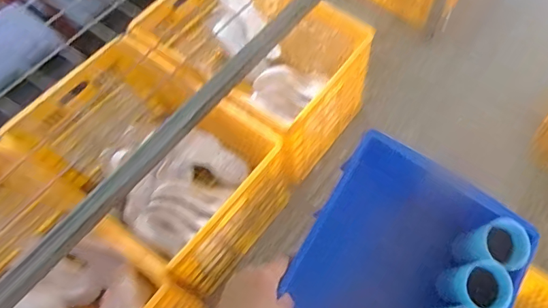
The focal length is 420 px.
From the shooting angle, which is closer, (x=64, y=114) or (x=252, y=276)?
(x=252, y=276)

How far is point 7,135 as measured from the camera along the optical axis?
1.284 meters

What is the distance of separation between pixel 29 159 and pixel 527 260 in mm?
1389

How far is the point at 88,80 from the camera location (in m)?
1.386

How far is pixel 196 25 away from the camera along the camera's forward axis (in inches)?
64.61

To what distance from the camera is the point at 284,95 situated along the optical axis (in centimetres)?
160.4

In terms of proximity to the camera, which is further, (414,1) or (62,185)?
(414,1)

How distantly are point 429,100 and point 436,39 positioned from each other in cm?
26.1

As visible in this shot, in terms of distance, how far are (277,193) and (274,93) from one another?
41.9cm

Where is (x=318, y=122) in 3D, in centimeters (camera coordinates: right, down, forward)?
(15.2, -9.9, 135.5)

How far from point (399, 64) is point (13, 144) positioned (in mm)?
1395

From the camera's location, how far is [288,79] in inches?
62.78

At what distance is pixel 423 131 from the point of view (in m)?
1.666

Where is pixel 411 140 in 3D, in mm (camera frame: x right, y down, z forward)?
(527, -54, 1535)

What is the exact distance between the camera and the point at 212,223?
3.598 feet

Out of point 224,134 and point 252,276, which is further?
point 224,134

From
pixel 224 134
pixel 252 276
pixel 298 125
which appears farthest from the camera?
pixel 224 134

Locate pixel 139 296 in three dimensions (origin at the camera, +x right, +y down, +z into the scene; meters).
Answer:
(-0.366, 0.399, 1.205)

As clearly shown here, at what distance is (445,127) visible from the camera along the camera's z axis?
167.1 centimetres

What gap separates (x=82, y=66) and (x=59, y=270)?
62.4 cm

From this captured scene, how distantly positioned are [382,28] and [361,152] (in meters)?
1.434

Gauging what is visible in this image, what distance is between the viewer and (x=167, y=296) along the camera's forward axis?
3.468 ft

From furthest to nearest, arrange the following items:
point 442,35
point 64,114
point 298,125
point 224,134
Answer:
point 442,35 → point 224,134 → point 64,114 → point 298,125
